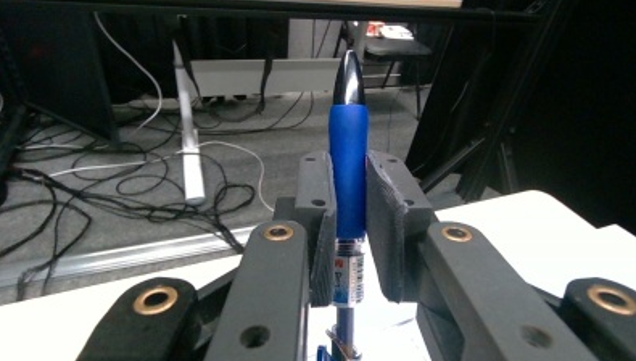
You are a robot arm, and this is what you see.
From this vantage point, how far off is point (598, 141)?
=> 36.7 inches.
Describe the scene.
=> A dark gripper is in front of a white surface, with an upright pen between its two fingers. Behind it, many black and white cables lie tangled on a grey floor. Dark furniture and part of a chair are visible in the background.
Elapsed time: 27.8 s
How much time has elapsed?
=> 27.8 s
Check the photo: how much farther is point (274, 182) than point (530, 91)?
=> Around 12.3 inches deeper.
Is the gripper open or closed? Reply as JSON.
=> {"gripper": "closed around an object"}
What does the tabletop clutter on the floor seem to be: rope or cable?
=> Plastic-coated cable
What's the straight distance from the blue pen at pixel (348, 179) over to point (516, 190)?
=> ~50.9 inches
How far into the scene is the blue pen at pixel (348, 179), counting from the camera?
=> Close to 4.2 inches.
